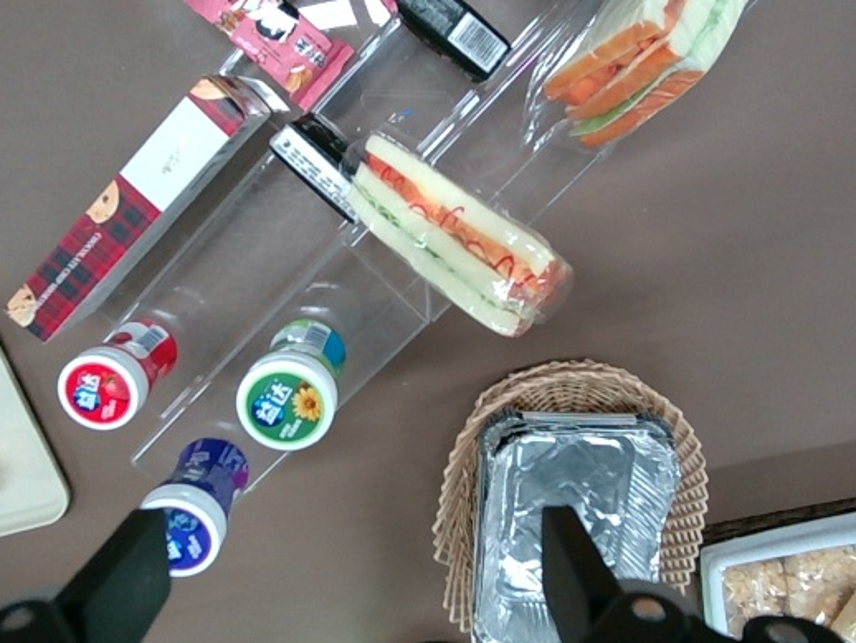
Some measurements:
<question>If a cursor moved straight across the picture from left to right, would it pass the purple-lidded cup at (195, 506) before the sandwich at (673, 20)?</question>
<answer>yes</answer>
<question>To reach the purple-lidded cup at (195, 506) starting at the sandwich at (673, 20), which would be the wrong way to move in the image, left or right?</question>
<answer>right</answer>
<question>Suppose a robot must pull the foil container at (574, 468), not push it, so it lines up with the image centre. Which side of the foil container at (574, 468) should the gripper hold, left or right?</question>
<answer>left</answer>
